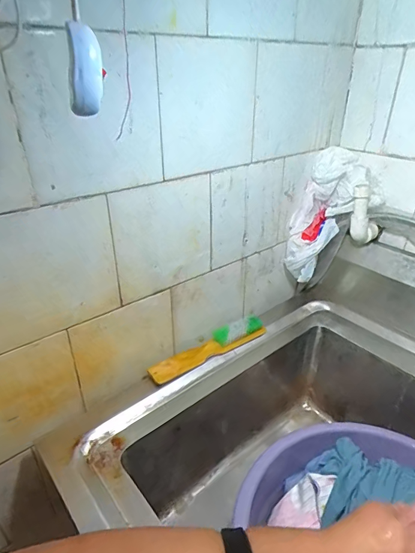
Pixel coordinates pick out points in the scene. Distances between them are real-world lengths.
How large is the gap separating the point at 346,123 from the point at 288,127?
0.15 meters

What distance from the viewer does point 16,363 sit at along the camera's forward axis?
16.39 inches

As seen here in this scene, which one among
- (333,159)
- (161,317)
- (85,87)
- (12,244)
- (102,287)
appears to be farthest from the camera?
(333,159)

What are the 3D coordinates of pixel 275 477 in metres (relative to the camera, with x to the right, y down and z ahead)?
(0.098, 0.289, 0.529)

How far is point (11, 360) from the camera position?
1.349ft

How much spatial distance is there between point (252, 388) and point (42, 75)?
0.49 m

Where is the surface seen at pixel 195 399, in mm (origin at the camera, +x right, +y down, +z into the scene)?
(-16, 171, 508)

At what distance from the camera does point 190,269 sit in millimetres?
531

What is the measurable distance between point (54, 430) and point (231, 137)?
44.9 centimetres

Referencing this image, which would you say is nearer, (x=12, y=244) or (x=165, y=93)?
(x=12, y=244)

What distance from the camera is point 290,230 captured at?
0.65 metres

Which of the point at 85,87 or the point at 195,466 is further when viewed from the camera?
the point at 195,466

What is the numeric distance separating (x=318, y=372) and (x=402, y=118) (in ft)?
1.50

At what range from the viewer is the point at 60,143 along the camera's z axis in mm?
367

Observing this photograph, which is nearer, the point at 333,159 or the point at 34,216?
the point at 34,216

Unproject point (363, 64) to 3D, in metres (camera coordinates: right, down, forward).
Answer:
(0.251, -0.342, 0.592)

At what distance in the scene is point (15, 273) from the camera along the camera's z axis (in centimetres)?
37.9

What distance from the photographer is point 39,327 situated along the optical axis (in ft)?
1.37

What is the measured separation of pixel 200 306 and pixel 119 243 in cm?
17.8

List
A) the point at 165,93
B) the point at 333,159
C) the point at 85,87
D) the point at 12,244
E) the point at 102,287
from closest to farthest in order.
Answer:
the point at 85,87 < the point at 12,244 < the point at 165,93 < the point at 102,287 < the point at 333,159

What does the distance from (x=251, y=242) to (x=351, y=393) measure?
0.33m

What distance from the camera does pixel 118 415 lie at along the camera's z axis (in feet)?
1.57

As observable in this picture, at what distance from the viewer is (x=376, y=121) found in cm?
60.1
